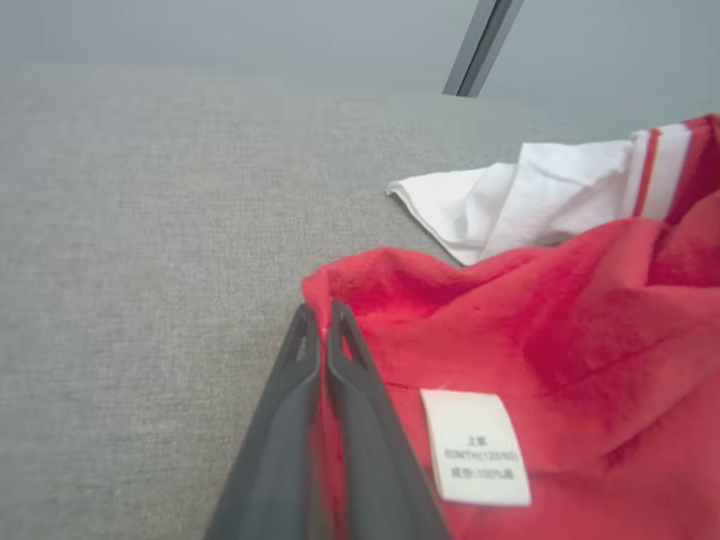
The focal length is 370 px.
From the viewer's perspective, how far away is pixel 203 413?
0.113m

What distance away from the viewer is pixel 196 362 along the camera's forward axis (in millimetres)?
122

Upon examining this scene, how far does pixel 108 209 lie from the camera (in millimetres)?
157

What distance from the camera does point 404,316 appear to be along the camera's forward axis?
132 mm

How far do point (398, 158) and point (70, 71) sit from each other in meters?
0.236

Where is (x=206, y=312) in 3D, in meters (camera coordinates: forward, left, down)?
(0.135, 0.058, 0.016)

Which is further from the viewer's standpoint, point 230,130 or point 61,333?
point 230,130

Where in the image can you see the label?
[475,446]

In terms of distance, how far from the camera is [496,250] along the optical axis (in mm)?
171

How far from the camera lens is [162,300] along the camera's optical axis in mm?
134

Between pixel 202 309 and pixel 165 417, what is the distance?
41mm

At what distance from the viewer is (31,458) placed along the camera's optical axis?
3.69 inches

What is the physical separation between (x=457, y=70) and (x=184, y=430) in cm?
68.1

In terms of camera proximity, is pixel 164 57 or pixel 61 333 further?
pixel 164 57

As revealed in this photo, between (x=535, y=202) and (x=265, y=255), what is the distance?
12.0 centimetres

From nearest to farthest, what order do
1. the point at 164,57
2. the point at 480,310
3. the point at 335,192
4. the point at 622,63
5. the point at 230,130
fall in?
the point at 480,310
the point at 335,192
the point at 230,130
the point at 164,57
the point at 622,63

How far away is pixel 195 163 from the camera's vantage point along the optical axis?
191 mm

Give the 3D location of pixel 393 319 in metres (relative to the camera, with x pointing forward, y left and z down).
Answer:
(0.131, -0.011, 0.018)
